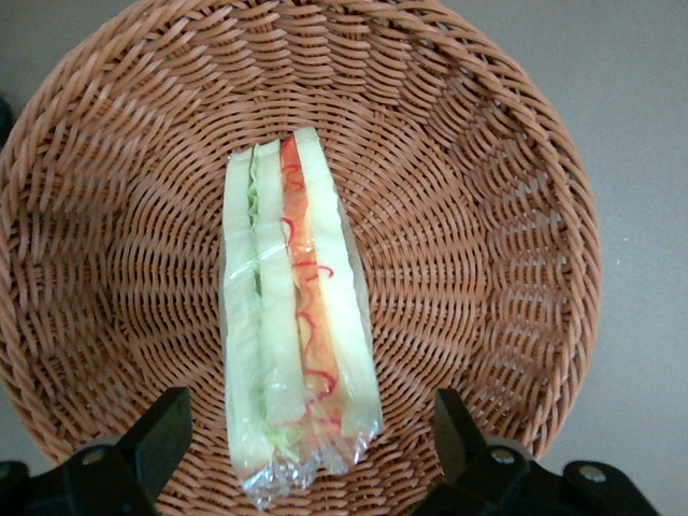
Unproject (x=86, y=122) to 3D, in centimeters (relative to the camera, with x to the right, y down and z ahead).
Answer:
(-12.2, -6.6, 19.4)

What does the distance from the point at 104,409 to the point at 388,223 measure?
184 mm

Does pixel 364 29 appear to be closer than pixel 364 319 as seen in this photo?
No

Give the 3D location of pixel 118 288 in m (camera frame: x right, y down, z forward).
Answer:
(-0.130, 0.014, 0.236)

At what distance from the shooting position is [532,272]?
0.212 metres

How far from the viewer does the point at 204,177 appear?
224mm

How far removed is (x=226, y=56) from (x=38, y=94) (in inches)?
3.30

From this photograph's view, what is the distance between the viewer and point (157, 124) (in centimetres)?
21.7

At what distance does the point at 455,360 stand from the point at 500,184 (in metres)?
0.103

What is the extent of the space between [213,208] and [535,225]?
0.546ft

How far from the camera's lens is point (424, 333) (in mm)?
239

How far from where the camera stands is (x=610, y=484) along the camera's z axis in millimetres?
93

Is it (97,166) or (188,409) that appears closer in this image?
(188,409)

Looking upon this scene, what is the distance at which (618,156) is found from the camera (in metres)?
0.245

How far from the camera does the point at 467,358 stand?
0.798ft

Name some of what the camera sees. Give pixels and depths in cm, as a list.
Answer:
- reddish-brown woven basket (495,225): 22.5 cm
- sandwich (291,323): 14.1 cm

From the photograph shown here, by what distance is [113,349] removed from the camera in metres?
0.236

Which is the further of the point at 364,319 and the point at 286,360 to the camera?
the point at 364,319
